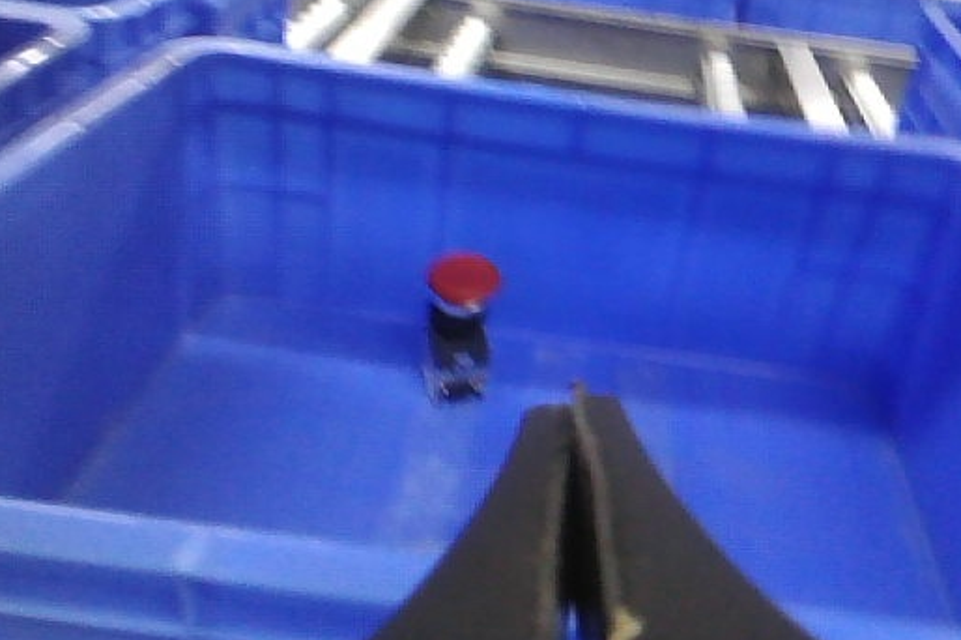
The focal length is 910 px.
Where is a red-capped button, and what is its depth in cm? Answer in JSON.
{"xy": [462, 277], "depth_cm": 45.0}
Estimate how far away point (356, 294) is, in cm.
52.0
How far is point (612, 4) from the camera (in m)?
1.194
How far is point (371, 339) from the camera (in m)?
0.509
